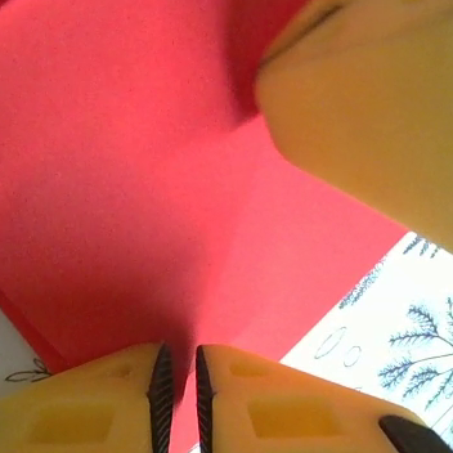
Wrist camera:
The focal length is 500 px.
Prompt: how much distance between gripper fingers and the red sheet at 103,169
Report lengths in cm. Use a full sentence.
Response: The gap from the gripper tips to the red sheet at 103,169 is around 4.2 cm.

